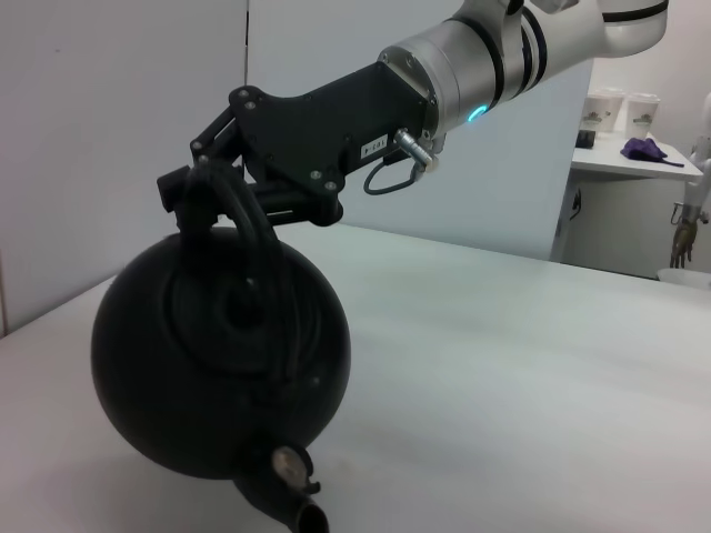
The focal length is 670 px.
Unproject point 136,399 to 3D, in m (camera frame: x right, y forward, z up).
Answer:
(-0.095, 0.304, -0.058)

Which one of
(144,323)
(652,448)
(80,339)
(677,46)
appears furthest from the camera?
(677,46)

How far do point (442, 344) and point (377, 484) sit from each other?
0.20 meters

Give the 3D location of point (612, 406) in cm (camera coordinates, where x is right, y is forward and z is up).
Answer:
(19.7, 50.8, -10.3)

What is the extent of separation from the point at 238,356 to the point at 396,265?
45.2 centimetres

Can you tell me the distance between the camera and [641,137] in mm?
2103

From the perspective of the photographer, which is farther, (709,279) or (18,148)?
(709,279)

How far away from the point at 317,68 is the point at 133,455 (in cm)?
54.5

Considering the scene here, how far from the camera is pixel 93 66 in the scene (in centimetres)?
57.2

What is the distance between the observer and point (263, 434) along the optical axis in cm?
30.6

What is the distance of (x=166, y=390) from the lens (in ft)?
0.99

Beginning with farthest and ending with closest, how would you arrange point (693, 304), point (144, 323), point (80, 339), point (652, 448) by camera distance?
point (693, 304) → point (80, 339) → point (652, 448) → point (144, 323)

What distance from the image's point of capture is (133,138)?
2.114 ft

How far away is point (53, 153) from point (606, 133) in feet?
6.22

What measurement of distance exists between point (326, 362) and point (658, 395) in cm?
32.4

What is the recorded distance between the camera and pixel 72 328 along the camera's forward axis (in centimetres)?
55.4

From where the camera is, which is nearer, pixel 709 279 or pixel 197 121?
pixel 197 121

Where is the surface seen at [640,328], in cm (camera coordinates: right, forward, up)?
(27.6, 64.4, -5.6)

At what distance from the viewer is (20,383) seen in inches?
18.65

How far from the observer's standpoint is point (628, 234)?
2330mm

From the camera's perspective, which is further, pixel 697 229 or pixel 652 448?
pixel 697 229

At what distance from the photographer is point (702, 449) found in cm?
46.8

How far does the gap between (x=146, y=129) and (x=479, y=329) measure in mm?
371
